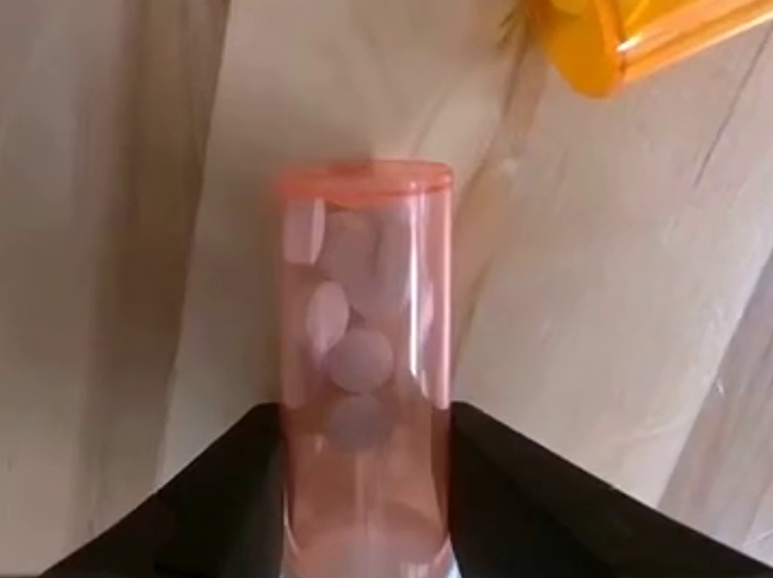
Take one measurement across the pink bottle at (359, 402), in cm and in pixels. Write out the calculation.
Physical size ≈ 2.3 cm
Opposite edges: (282, 403), (449, 401)
Apparent size = sqrt((449 - 282)^2 + (403 - 401)^2) = 167 px
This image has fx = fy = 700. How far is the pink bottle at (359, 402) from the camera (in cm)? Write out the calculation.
Depth = focal length * physical size / apparent size = 700 * 2.3 / 167 = 9.6 cm
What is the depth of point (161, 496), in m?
0.07
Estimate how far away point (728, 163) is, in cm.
10.2
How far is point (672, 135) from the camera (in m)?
0.10
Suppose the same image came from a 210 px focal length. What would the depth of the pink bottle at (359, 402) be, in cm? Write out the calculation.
Depth = focal length * physical size / apparent size = 210 * 2.3 / 167 = 2.9 cm
